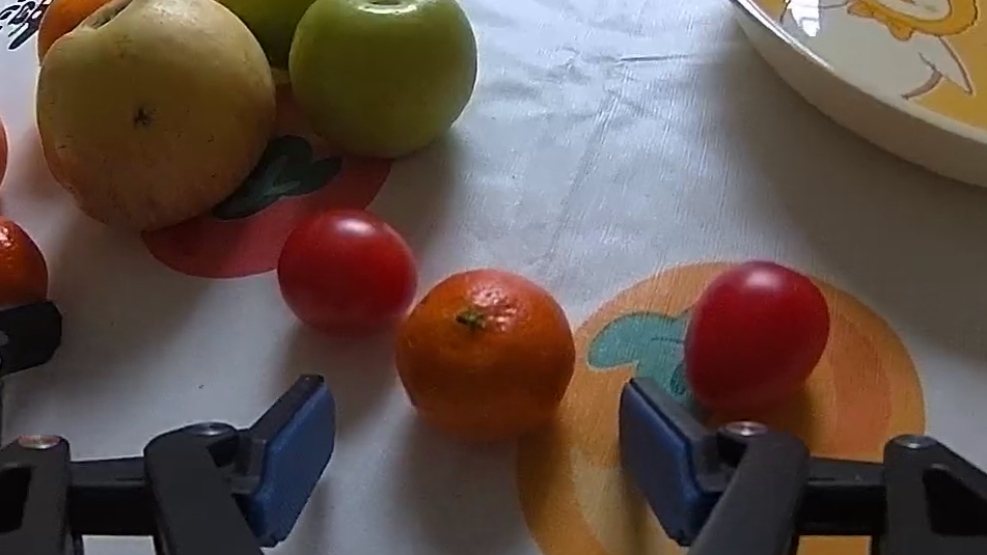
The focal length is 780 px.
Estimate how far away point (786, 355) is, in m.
0.149
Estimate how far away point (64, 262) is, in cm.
21.7
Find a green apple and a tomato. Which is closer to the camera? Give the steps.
Green apple: at (383, 65), depth: about 20.1 cm
Tomato: at (343, 267), depth: about 17.5 cm
Depths: 17.5 < 20.1
Closer: tomato
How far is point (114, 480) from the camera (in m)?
0.084
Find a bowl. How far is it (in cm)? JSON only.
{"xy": [954, 14], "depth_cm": 23.8}
